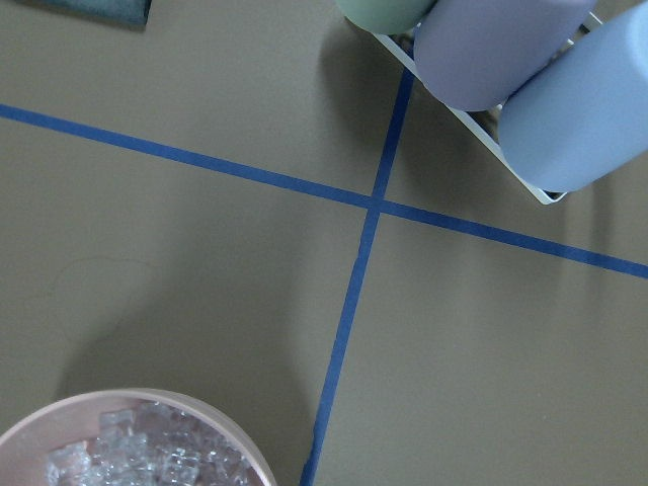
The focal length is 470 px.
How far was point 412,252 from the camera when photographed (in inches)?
14.41

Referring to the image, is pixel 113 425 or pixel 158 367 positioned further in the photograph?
pixel 158 367

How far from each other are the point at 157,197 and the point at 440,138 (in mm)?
230

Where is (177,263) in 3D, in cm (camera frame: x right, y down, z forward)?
(-11.6, 1.7, 36.8)

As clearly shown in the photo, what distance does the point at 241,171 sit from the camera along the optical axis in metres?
0.372

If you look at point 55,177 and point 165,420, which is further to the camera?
point 55,177

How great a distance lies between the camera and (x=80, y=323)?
0.365 meters

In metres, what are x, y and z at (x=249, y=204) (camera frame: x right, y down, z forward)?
(-0.060, -0.030, 0.370)

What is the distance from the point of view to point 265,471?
0.900 ft

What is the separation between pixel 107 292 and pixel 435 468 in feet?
0.942

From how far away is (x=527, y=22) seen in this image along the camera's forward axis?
229mm

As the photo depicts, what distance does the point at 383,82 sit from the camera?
0.375 meters

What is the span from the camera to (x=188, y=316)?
365mm

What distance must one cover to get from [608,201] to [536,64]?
0.540 feet

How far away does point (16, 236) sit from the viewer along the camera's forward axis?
0.370 m

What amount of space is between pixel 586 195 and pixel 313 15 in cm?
26.1

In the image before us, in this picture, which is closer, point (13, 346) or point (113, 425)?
point (113, 425)

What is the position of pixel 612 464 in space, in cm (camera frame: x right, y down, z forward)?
(21.8, 17.0, 35.4)

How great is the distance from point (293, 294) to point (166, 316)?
100mm

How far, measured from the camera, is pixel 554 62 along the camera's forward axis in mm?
262

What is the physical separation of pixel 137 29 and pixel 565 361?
429mm
